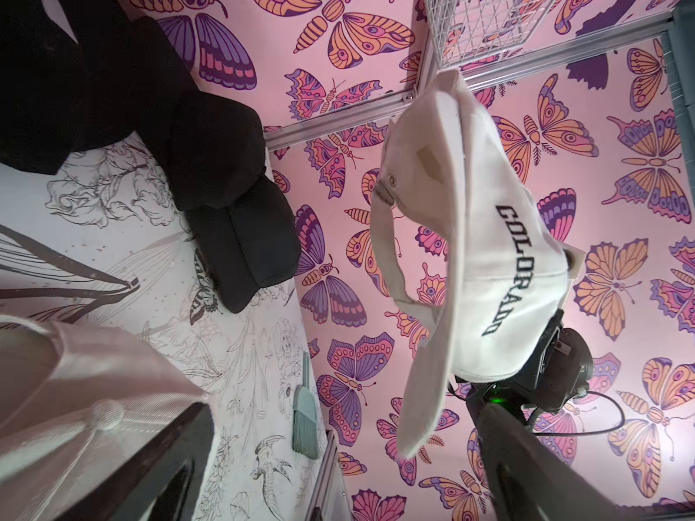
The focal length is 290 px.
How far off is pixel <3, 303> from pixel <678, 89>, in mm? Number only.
1132
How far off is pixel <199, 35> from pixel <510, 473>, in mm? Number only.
543
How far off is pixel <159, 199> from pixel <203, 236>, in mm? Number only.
64
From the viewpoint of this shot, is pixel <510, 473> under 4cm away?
no
